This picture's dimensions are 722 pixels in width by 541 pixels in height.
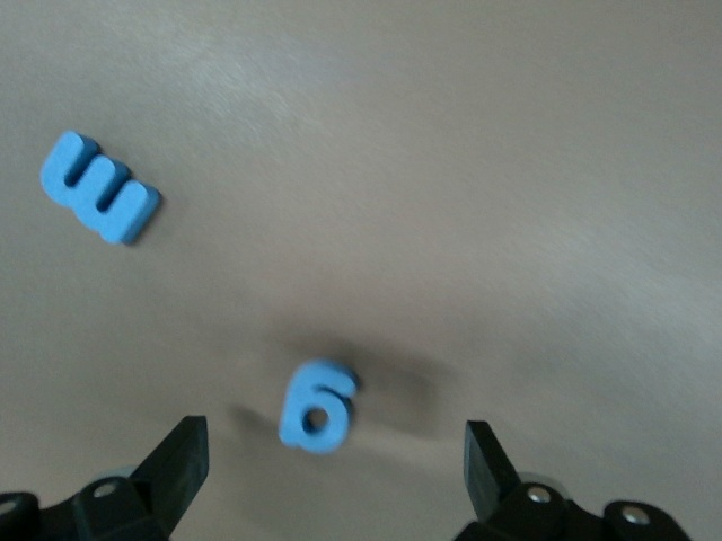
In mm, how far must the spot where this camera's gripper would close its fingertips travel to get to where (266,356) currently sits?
41

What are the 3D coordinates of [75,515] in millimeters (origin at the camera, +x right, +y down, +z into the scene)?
(-65, 54, 98)

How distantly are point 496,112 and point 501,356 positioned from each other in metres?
0.09

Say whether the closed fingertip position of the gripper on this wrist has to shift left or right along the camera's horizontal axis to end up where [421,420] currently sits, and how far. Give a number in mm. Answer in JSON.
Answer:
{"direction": "right", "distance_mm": 32}

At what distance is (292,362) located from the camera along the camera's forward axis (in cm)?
16.5

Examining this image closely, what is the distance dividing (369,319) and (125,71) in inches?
4.83

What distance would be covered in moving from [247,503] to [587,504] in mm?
134

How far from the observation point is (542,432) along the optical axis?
16.6cm

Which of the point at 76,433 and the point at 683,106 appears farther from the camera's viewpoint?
the point at 76,433

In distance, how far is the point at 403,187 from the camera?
0.15 m

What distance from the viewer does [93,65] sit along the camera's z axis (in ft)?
0.50

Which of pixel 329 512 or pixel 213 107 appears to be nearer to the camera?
pixel 213 107

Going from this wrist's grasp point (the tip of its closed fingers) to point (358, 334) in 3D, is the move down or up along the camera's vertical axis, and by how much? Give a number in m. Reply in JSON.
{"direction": "up", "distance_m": 0.040}

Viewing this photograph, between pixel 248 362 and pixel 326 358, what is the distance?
30 mm

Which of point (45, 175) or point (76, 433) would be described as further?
point (76, 433)

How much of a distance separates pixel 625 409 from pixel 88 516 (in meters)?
0.17

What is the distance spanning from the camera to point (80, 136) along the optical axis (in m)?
0.15

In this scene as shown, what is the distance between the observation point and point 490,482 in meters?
0.12

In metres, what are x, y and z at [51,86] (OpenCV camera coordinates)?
(-0.111, -0.067, 0.153)

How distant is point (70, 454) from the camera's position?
0.17 metres

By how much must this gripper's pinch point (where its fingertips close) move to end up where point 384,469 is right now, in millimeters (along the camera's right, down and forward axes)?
(18, 14, 6)

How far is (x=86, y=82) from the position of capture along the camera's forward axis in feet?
0.50

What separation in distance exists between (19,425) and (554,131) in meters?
0.23

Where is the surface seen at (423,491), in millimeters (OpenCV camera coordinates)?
(23, 85, 171)

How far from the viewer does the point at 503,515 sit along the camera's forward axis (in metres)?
0.10
